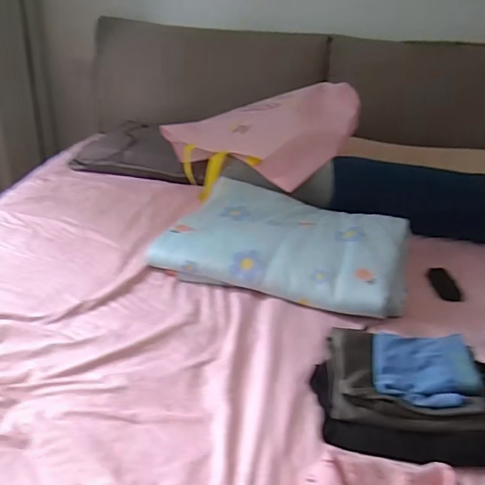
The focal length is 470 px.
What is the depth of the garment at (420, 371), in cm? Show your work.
Edges: (372, 373), (480, 375)
Physical size across the line of sight ≈ 16.4 cm
Size in the image = √((480 − 372)² + (375 − 373)²) = 108 px
Depth = focal length × physical size ÷ size in the image = 470 × 16.4 ÷ 108 = 71.4 cm
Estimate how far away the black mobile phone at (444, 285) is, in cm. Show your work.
Edges: (433, 267), (454, 302)
Physical size across the line of sight ≈ 9.2 cm
Size in the image = √((454 − 433)² + (302 − 267)²) = 41 px
Depth = focal length × physical size ÷ size in the image = 470 × 9.2 ÷ 41 = 105.5 cm
